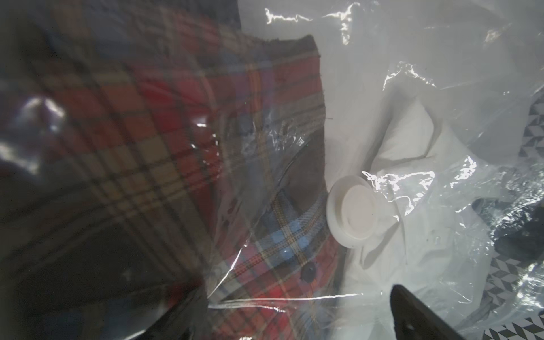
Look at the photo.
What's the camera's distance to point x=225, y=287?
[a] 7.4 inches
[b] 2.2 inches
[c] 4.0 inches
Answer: [c]
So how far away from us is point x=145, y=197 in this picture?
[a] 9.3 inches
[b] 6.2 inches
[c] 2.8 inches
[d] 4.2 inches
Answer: [c]
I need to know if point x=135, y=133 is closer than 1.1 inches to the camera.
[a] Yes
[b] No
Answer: [b]
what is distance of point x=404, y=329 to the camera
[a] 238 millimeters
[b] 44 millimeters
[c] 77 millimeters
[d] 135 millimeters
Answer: [c]
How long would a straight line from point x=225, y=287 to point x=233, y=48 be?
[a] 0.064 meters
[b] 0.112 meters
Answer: [b]
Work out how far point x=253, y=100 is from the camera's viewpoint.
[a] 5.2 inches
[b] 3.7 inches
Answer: [b]
